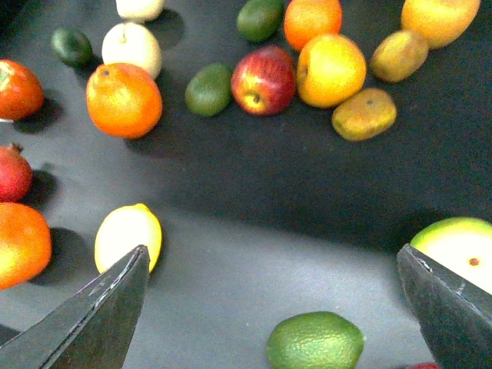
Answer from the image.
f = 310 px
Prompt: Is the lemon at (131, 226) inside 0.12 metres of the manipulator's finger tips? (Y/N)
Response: N.

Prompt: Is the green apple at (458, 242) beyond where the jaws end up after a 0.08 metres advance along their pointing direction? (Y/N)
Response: Y.

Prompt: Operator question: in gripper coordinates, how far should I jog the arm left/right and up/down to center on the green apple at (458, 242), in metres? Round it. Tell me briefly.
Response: The gripper should go 0.16 metres right and 0.09 metres down.

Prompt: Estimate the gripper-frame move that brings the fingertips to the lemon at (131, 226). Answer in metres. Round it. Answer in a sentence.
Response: The gripper should go 0.12 metres left, 0.12 metres down and 0.17 metres forward.

